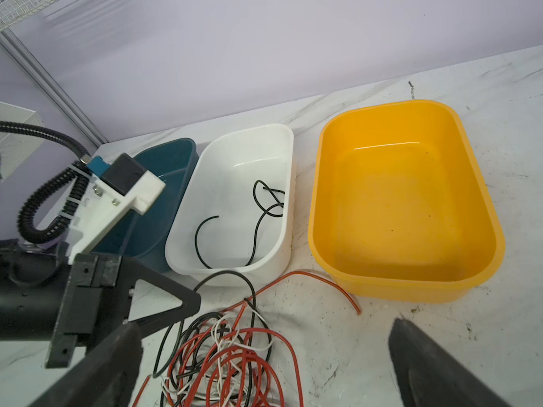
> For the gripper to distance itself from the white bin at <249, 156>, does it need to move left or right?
right
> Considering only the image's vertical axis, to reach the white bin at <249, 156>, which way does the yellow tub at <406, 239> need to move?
up
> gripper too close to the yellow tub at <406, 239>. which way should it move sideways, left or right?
left
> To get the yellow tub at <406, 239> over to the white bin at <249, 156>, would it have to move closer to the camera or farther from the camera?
farther
